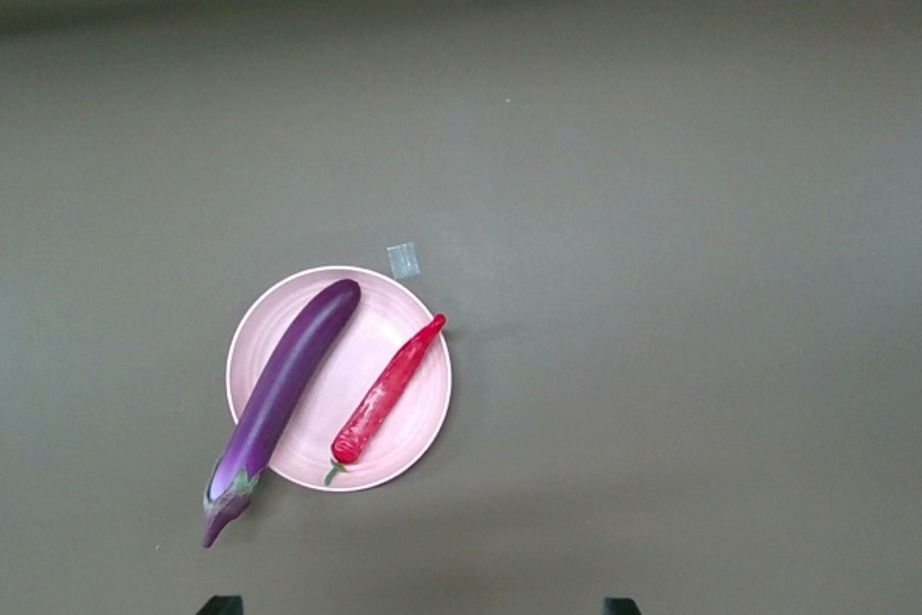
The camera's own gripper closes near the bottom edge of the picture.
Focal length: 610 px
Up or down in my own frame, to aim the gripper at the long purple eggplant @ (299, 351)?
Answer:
up
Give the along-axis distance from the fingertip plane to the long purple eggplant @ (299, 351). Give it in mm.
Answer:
349
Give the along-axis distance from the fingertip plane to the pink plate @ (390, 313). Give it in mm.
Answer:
388
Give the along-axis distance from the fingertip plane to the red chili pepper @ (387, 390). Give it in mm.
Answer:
366
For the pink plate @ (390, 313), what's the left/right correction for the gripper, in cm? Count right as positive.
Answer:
-5.6
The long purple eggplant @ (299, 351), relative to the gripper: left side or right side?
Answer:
left
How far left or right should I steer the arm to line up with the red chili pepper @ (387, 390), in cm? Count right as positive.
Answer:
-5.6
